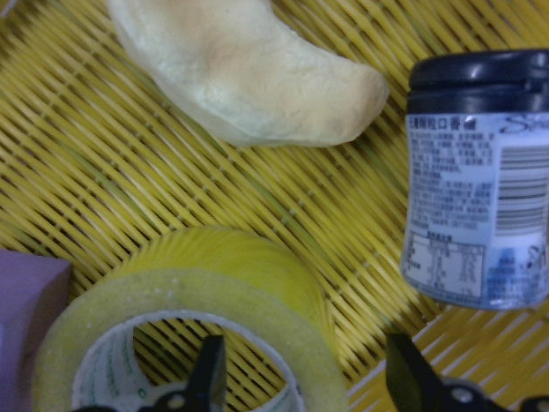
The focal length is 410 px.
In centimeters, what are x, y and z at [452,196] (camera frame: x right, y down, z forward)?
(5.5, -0.3, 12.6)

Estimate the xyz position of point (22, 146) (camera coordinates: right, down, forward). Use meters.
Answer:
(-0.106, -0.025, 0.171)

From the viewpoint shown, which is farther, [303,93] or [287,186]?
[287,186]

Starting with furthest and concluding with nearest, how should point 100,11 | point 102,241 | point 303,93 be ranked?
point 102,241 → point 100,11 → point 303,93

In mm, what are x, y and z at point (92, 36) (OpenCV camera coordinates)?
(-73, -67, 163)

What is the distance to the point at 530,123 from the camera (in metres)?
0.12

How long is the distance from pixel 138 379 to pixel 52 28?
156 mm

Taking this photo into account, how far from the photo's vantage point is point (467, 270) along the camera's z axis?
0.13 meters

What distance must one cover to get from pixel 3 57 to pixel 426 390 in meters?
0.20

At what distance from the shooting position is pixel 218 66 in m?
0.12

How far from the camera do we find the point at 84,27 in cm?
16.2

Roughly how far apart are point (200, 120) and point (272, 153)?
43 mm

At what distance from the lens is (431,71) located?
12.7cm

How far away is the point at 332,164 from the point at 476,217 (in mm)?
62

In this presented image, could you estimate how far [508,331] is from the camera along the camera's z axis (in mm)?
159

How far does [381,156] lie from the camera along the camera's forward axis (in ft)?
0.55

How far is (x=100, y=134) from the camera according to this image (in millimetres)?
170

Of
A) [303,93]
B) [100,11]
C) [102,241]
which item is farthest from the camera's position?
[102,241]

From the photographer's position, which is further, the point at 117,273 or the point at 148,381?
the point at 148,381

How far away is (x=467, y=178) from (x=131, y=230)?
134 mm

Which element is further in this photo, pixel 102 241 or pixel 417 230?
pixel 102 241

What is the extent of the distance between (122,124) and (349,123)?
0.09 m

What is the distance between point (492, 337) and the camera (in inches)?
6.39
